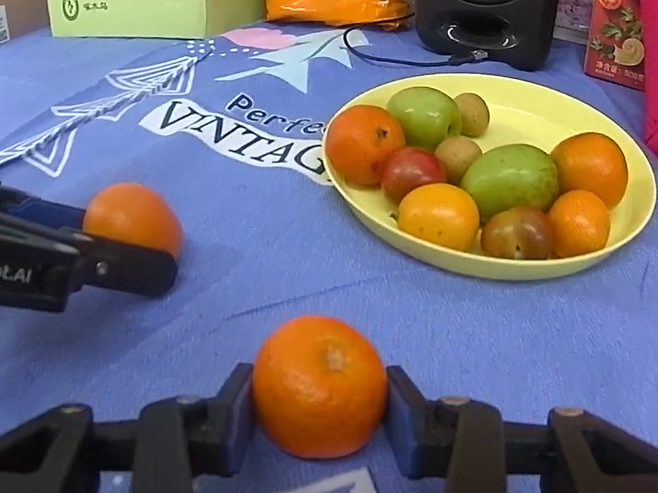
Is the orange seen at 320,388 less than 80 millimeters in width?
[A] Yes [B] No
[A] Yes
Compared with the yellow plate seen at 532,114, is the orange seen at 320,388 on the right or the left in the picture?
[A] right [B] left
[B] left
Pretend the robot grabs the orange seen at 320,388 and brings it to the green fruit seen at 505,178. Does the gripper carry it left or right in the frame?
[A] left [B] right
[B] right
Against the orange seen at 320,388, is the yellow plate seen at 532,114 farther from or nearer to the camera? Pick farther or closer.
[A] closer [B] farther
[B] farther
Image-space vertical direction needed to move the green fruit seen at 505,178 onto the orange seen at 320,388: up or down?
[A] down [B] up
[A] down
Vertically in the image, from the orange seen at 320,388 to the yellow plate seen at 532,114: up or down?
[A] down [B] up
[B] up
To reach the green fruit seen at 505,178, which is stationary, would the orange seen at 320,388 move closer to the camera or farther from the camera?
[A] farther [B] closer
[A] farther
